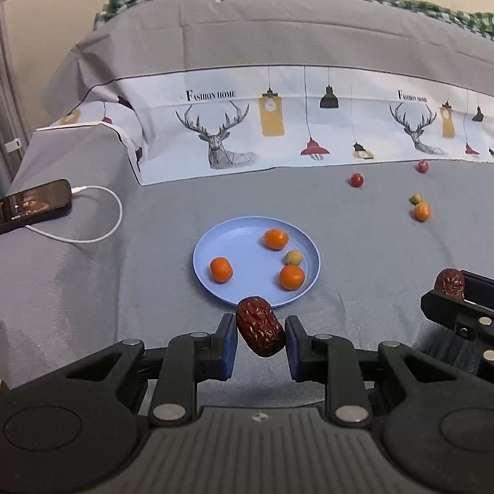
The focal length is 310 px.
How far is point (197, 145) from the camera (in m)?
0.734
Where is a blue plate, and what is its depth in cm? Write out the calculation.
Pixel: (230, 233)
Edge pixels: (192, 258), (320, 265)
Span in pixels = √((320 - 192)² + (265 - 258)²) = 128 px
Physical span ≈ 19.8 cm
Depth = focal length × physical span / span in pixels = 310 × 19.8 / 128 = 48.0 cm
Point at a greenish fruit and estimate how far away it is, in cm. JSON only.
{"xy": [416, 198], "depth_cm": 63.4}
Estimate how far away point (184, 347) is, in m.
0.093
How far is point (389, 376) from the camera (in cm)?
7.9
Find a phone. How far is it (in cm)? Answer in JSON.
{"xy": [21, 210], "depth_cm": 30.9}
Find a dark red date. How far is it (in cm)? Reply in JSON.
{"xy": [260, 325], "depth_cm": 13.9}
